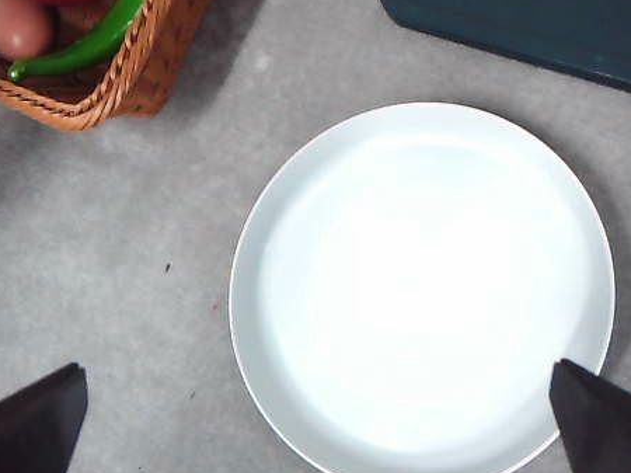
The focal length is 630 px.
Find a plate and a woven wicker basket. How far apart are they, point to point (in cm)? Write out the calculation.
Plate: at (424, 260), depth ≈ 31.2 cm
Woven wicker basket: at (131, 84), depth ≈ 34.6 cm
Offset in the image plane ≈ 18.1 cm
Depth offset = 34.6 - 31.2 = 3.4 cm
Straight-line distance = √(offset in the image plane² + depth offset²) = √(18.1² + 3.4²) = 18.4 cm
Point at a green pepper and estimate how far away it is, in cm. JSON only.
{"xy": [103, 41], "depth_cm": 38.7}
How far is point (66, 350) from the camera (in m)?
0.394
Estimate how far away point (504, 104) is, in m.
0.318
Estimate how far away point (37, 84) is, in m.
0.396
